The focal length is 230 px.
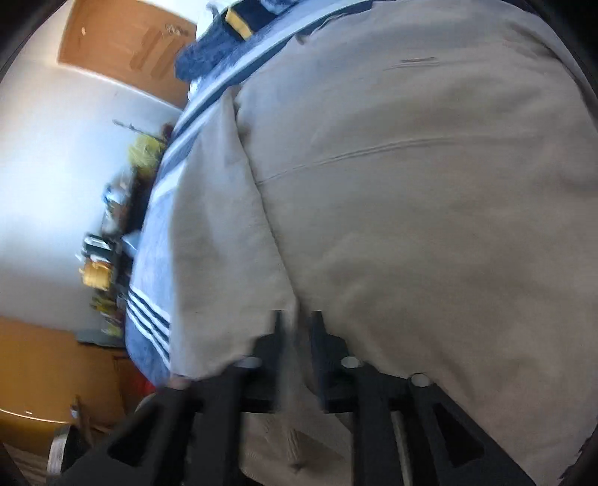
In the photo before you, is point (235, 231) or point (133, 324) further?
point (133, 324)

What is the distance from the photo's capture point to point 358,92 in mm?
154

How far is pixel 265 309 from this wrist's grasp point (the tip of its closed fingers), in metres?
0.038

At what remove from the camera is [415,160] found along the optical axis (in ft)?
0.405

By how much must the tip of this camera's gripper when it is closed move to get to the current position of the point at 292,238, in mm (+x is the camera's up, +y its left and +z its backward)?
(51, 3, -39)

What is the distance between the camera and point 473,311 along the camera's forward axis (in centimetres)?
9.0

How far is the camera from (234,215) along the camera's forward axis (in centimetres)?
20.7

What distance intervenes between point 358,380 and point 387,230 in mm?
80

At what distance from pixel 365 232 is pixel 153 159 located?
1565 millimetres

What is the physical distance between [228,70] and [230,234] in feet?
1.900

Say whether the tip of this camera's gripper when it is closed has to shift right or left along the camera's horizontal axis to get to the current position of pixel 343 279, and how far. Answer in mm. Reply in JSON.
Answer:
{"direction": "right", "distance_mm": 28}

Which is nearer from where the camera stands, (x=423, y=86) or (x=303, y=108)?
(x=423, y=86)

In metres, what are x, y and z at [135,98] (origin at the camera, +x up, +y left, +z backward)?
(1.518, 1.514, -1.374)

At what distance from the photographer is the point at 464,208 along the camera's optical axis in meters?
0.102

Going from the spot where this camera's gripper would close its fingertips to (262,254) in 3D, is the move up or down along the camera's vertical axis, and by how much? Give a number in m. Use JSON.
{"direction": "up", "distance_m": 0.039}

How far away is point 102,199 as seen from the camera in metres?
1.252

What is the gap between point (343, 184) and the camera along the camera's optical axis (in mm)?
147

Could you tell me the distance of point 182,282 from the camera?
21.1cm

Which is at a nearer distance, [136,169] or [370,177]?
[370,177]

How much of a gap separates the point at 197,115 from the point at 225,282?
55.2cm

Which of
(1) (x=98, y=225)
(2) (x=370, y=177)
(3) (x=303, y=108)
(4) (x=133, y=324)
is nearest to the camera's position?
(2) (x=370, y=177)

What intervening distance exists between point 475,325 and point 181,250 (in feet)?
0.855

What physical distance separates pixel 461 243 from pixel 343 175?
0.089m

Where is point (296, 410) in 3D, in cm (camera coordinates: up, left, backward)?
(-9.5, -0.1, -12.2)

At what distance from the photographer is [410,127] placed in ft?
0.420

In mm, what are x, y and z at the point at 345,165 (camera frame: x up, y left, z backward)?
(65, -35, -149)

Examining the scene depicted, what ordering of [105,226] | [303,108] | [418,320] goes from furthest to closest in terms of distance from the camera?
1. [105,226]
2. [303,108]
3. [418,320]
